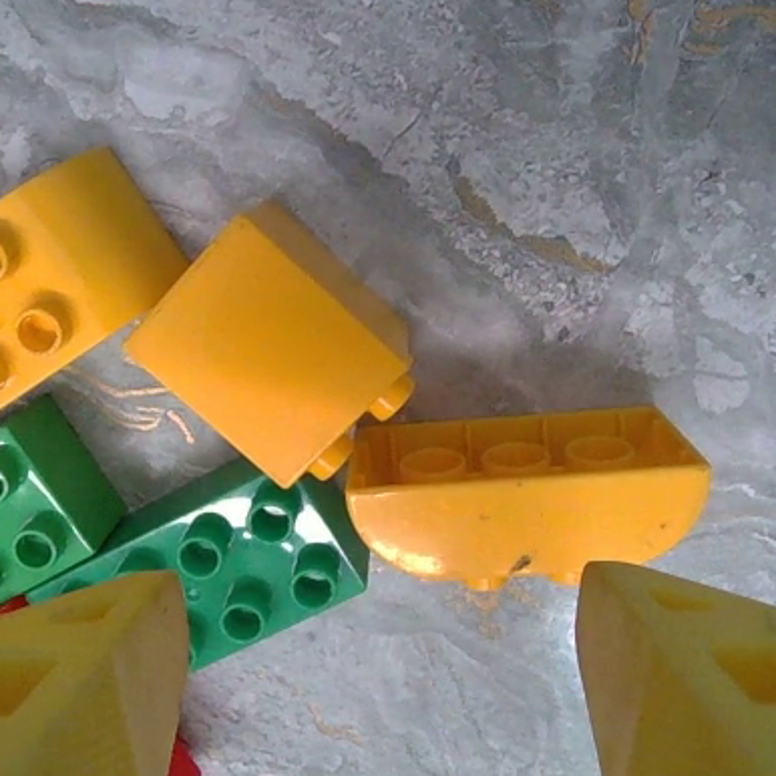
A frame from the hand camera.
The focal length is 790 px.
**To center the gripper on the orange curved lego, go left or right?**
Right

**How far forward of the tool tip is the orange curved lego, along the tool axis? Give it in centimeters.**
4.0 centimeters

